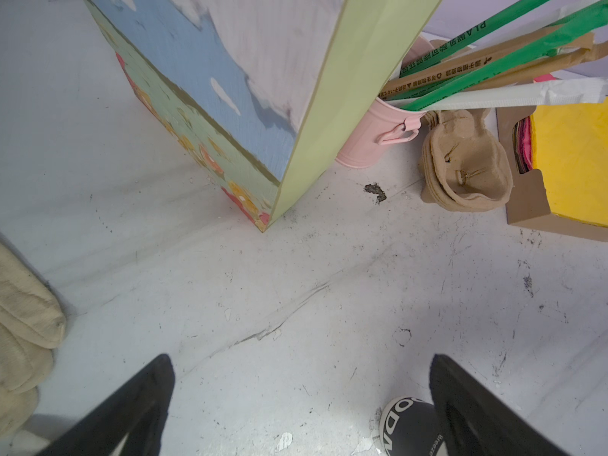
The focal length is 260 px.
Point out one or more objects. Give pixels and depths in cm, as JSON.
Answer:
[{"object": "coffee cup", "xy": [407, 426], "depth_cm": 24.3}]

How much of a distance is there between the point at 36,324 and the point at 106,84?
0.783 feet

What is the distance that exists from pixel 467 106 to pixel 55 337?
1.288ft

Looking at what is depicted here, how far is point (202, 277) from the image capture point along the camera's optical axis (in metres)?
0.271

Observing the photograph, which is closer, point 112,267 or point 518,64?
point 518,64

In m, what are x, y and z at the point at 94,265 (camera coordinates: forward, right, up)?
(0.252, -0.204, -0.034)

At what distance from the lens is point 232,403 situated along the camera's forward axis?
254 mm

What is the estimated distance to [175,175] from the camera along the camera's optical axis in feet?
0.937

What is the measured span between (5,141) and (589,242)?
0.776 m

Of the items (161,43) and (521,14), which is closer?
(161,43)

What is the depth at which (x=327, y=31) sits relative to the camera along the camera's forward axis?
2.58 inches

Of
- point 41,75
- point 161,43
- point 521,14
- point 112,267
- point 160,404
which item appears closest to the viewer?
point 160,404

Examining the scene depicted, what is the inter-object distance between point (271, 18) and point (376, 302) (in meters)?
0.289

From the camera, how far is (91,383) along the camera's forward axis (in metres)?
0.233

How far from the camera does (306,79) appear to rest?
8.1 centimetres

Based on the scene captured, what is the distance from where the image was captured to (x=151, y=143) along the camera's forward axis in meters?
0.287

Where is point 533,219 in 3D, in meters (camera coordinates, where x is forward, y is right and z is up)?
(0.350, 0.315, 0.011)

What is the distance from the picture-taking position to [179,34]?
117 millimetres
